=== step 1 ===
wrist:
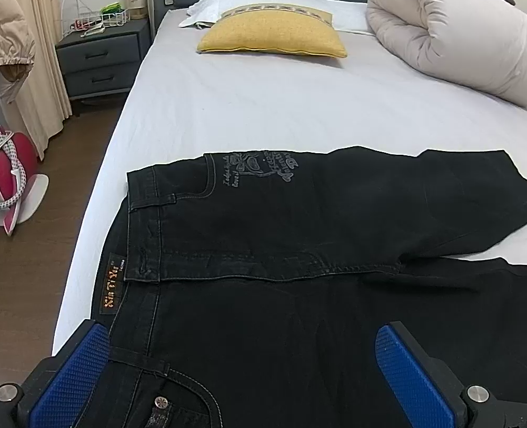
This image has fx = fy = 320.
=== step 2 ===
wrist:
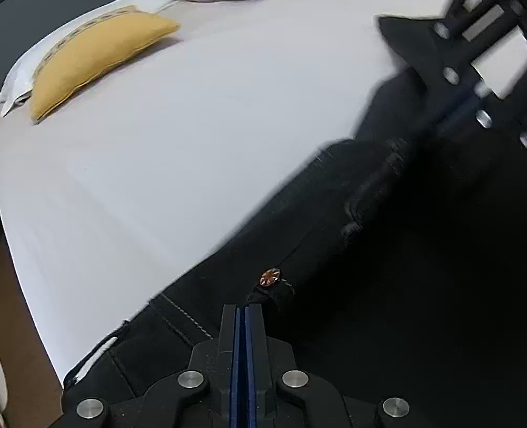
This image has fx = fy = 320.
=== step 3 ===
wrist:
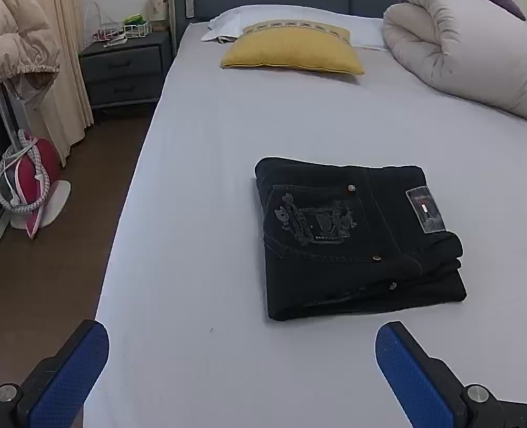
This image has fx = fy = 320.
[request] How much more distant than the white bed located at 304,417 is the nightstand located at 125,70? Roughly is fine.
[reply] About 1.59 meters
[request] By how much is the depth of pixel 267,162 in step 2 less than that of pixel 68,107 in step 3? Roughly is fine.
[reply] 1.26 meters
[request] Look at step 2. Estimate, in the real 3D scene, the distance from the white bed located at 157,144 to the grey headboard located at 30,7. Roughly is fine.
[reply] About 1.65 meters
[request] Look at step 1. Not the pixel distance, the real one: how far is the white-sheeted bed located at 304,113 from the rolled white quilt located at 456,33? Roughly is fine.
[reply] About 0.68 meters
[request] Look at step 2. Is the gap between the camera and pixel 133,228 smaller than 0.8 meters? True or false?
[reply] True
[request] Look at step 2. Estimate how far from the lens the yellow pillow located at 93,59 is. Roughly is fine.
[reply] About 0.66 meters
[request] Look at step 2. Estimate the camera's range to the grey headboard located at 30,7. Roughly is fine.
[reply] About 1.15 meters
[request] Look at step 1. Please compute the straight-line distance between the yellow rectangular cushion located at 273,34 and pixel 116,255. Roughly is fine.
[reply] About 0.84 meters
